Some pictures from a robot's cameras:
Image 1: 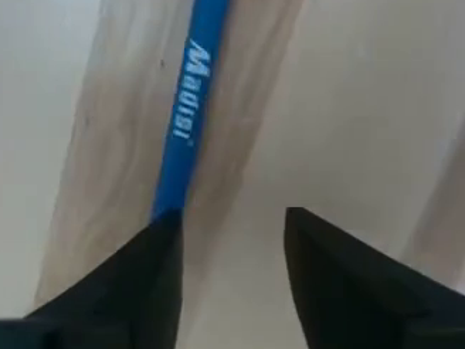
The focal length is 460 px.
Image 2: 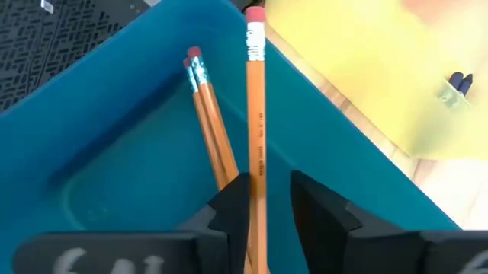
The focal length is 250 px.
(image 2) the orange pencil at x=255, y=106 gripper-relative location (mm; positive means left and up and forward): (7, 35, -4)
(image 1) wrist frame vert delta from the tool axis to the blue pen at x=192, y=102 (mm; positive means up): 28
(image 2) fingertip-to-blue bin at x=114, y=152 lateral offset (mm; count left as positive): 85
